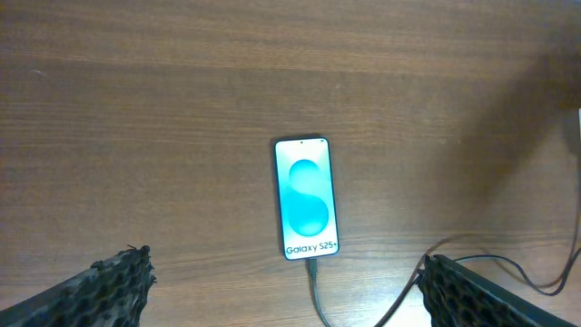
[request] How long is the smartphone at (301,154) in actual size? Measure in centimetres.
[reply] That's around 15.7 centimetres.
